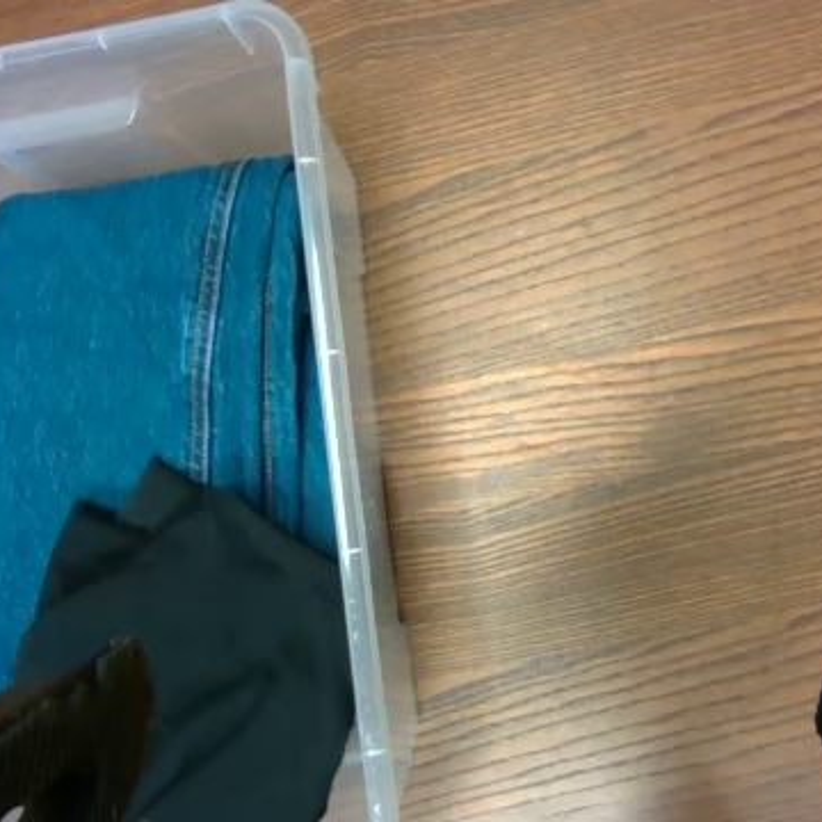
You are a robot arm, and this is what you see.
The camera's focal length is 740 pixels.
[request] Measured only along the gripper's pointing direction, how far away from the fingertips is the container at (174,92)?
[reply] 303 mm or so.
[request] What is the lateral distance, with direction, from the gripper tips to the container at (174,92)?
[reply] Roughly 147 mm to the left for the container at (174,92).
